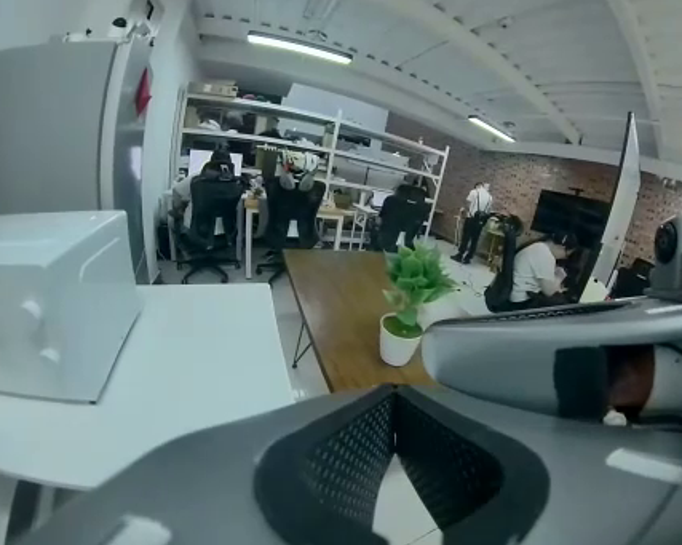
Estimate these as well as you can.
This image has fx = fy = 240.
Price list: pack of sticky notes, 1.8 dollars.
Which has more distance from the camera: the plant @ x=409, y=293 or the surface at x=293, y=330?
surface at x=293, y=330
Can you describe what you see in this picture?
I see a workspace with a potted plant on a wooden table, a white appliance on a white table to the left, and people, office chairs and shelves in the background.
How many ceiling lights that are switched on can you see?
I can see two lit ceiling lights.
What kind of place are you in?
I'm in an indoor office or workshop space.
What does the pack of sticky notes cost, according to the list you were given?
1.8 dollars.
